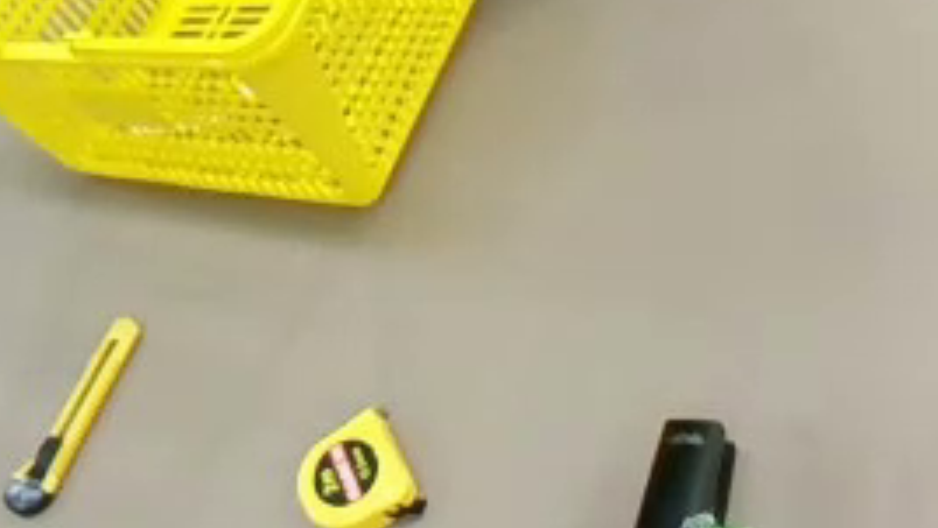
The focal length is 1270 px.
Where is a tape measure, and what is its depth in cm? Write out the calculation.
Pixel: (358, 480)
Opposite edges: (302, 512), (405, 453)
Span in pixels = sqrt((405 - 302)^2 + (512 - 453)^2) = 119 px
True span: about 6.3 cm
Distance from the camera = focal length * true span / span in pixels = 1270 * 6.3 / 119 = 67.2 cm
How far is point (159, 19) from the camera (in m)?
1.003
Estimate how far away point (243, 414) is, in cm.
74.3
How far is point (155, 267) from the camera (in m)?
0.852
